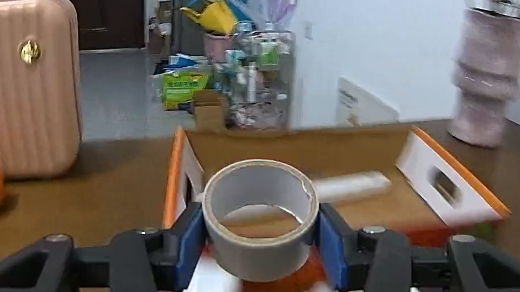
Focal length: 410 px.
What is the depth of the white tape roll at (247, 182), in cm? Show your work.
Physical span ≈ 4.5 cm
Edges: (260, 159), (260, 281)
Span in pixels = 281 − 159 = 122 px
Distance = focal length × physical span / span in pixels = 410 × 4.5 / 122 = 15.1 cm
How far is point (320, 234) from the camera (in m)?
0.13
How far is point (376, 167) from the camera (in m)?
0.57
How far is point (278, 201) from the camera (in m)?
0.16
